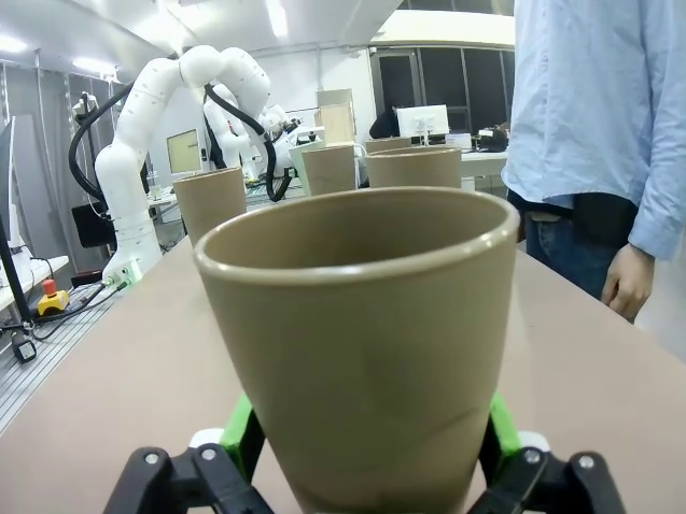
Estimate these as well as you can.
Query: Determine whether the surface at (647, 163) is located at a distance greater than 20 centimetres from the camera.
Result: yep
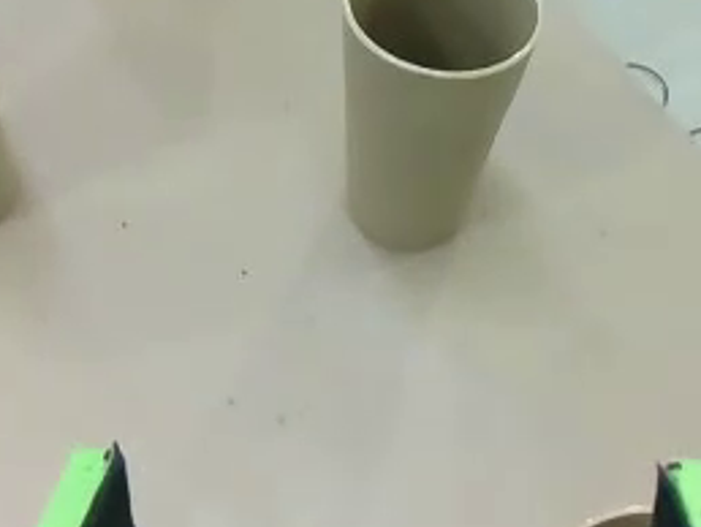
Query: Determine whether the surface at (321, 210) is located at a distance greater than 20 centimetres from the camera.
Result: yep
